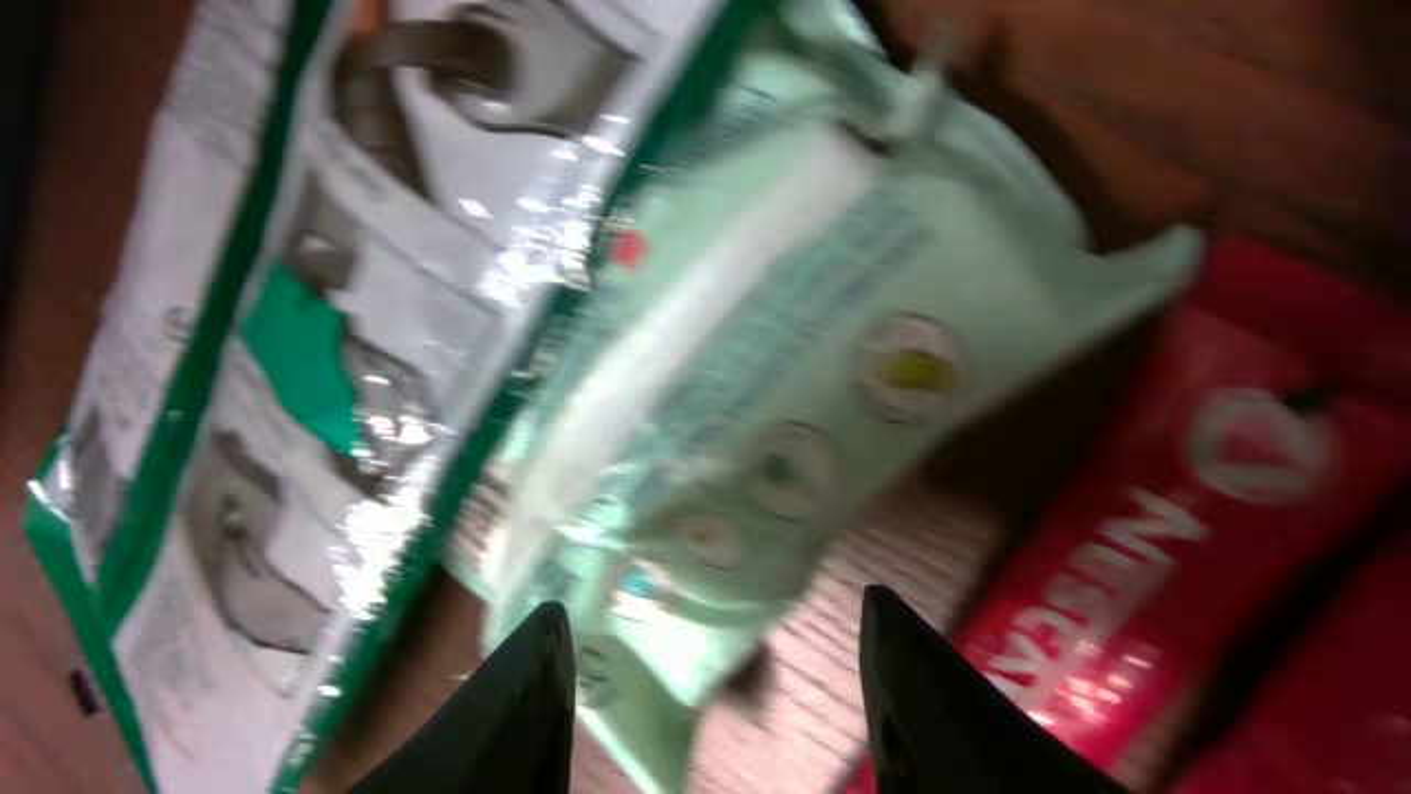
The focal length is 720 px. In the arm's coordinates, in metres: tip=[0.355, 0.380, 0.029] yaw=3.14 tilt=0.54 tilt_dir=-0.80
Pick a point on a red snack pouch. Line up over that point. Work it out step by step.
Red snack pouch: pixel (1251, 453)
Where the gripper would land: (730, 624)
Error right in the picture ~ 0.066 m
Error up in the picture ~ 0.028 m
Picture right, in the arm's axes = (cos(yaw), sin(yaw)) = (cos(3.14), sin(3.14)) = (-1.000, 0.002)
Picture up, in the arm's axes = (-sin(yaw), cos(yaw)) = (-0.002, -1.000)
Move = error right * picture right + error up * picture up = 0.066 * (-1.000, 0.002) + 0.028 * (-0.002, -1.000) = (-0.066, -0.028) m
New position = tip + move = (0.355, 0.380) + (-0.066, -0.028) = (0.289, 0.352) m
Distance to move = sqrt((-0.066)**2 + (-0.028)**2) = 0.072 m
Lined up already (within 0.02 m)? 0.072 >= 0.02, so no
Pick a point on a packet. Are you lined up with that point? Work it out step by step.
Packet: pixel (464, 122)
Where the gripper would land: (730, 624)
Error right in the picture ~ -0.036 m
Error up in the picture ~ 0.073 m
Picture right, in the arm's axes = (cos(yaw), sin(yaw)) = (cos(3.14), sin(3.14)) = (-1.000, 0.002)
Picture up, in the arm's axes = (-sin(yaw), cos(yaw)) = (-0.002, -1.000)
Move = error right * picture right + error up * picture up = -0.036 * (-1.000, 0.002) + 0.073 * (-0.002, -1.000) = (0.036, -0.073) m
New position = tip + move = (0.355, 0.380) + (0.036, -0.073) = (0.391, 0.307) m
Distance to move = sqrt(0.036**2 + (-0.073)**2) = 0.081 m
Lined up (within 0.02 m)? 0.081 >= 0.02, so no
